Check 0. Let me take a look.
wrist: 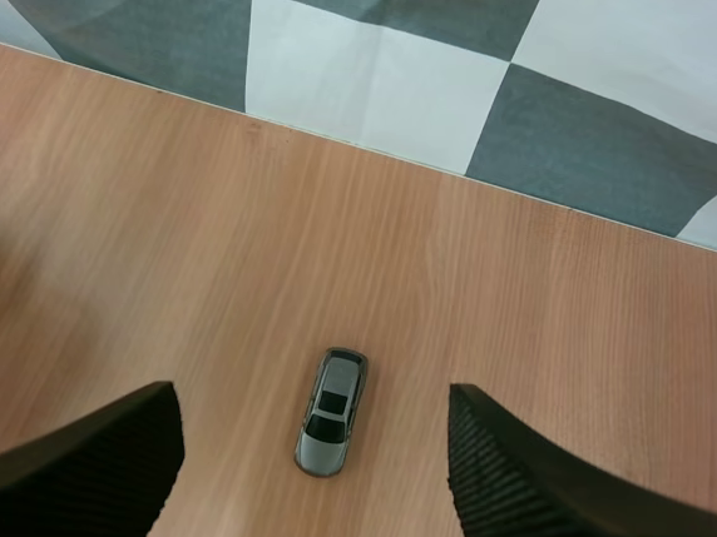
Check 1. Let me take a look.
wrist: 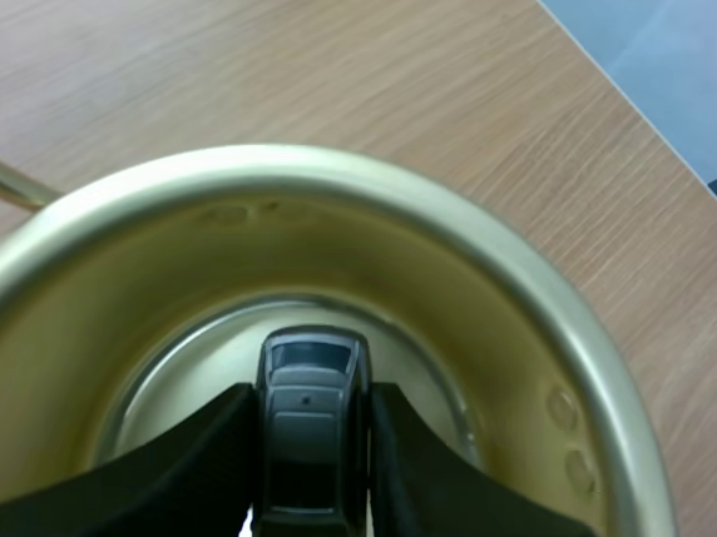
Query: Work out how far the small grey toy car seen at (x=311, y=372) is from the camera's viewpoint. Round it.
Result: Around 4 inches
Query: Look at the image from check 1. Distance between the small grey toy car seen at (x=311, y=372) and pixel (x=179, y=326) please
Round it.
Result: Around 3 inches
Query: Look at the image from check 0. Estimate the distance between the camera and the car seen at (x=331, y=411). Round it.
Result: Around 10 inches
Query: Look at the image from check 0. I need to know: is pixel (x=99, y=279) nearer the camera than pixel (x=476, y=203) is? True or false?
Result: True
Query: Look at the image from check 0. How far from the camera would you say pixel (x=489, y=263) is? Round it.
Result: Around 12 inches
